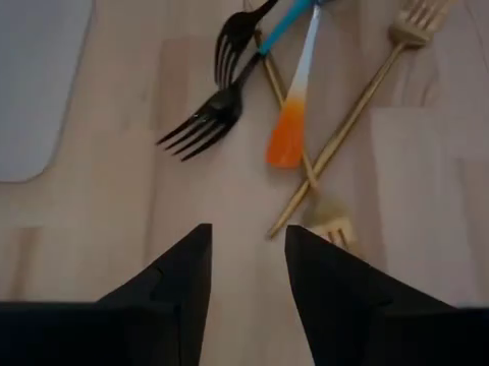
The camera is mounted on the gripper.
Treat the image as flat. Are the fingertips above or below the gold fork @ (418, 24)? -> Below.
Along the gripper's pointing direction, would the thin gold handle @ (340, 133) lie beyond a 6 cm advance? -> Yep.
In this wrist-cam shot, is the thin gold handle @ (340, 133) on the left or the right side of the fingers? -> right
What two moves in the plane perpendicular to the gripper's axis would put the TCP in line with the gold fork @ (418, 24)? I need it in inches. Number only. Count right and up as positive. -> [+4.8, +3.3]
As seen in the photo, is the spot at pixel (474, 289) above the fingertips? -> Nope.
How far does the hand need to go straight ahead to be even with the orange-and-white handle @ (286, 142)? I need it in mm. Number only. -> 92
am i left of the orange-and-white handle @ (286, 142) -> Yep.
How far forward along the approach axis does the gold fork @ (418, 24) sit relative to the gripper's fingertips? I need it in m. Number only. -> 0.153
